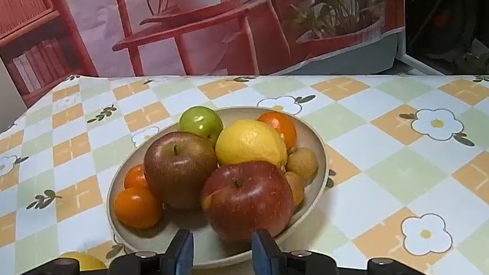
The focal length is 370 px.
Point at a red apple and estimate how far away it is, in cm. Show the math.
Position in the image: (245, 198)
Endpoints: (202, 207), (291, 194)
Apparent size = √((291 - 202)² + (207 - 194)²) = 90 px
Actual size ≈ 6.2 cm
Distance from the camera = focal length · actual size / apparent size = 370 · 6.2 / 90 = 25.5 cm
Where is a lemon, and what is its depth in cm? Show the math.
Position in the image: (247, 140)
Endpoints: (217, 140), (285, 145)
Apparent size = √((285 - 217)² + (145 - 140)²) = 68 px
Actual size ≈ 5.6 cm
Distance from the camera = focal length · actual size / apparent size = 370 · 5.6 / 68 = 30.5 cm
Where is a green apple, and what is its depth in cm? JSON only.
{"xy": [198, 120], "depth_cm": 36.1}
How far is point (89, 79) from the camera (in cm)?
67.0
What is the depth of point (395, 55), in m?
1.257
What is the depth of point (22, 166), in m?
0.465
